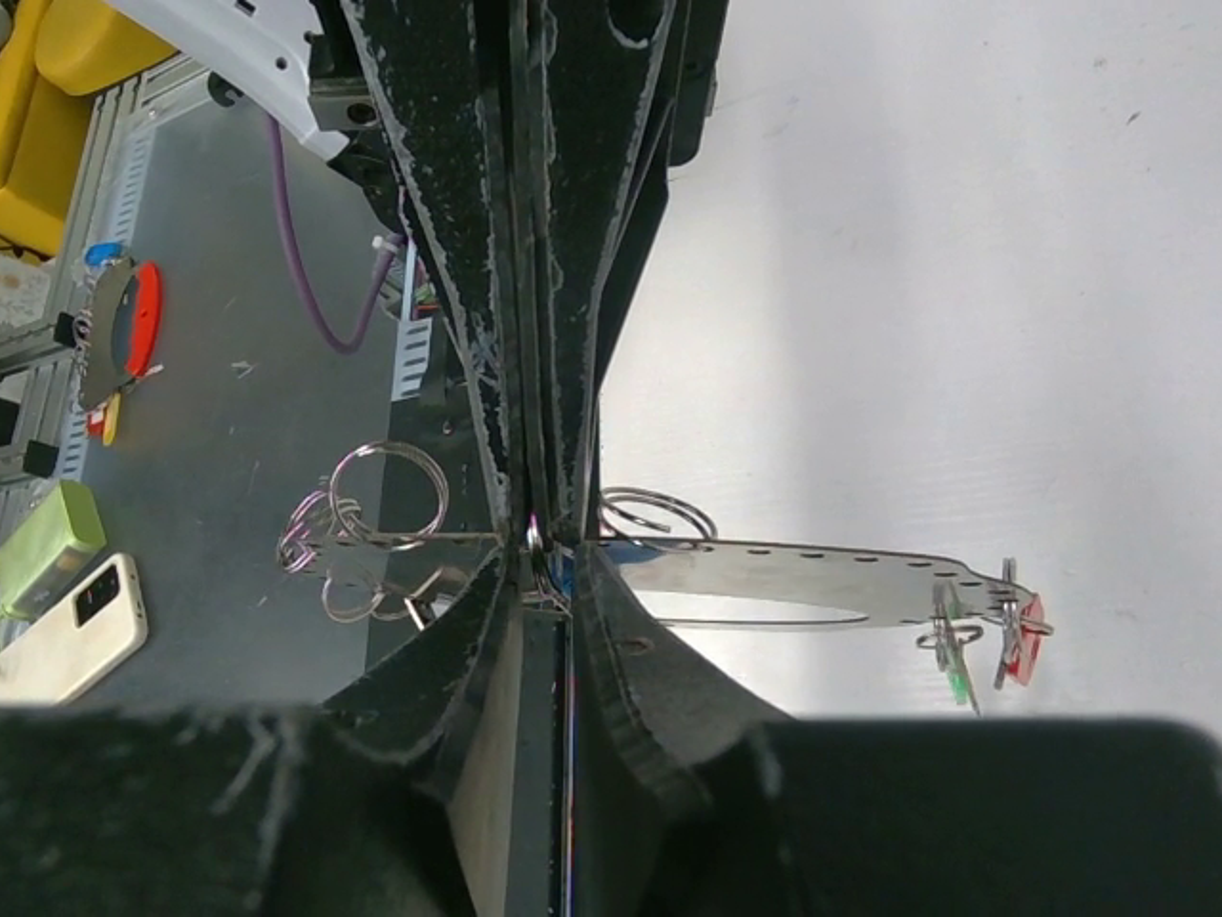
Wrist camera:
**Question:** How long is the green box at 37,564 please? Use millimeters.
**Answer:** About 107 mm

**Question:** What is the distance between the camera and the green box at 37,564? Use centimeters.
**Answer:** About 64.3 cm

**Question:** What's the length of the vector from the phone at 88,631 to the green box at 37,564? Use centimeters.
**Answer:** About 7.9 cm

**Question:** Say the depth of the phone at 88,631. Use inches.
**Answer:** About 24.2 in

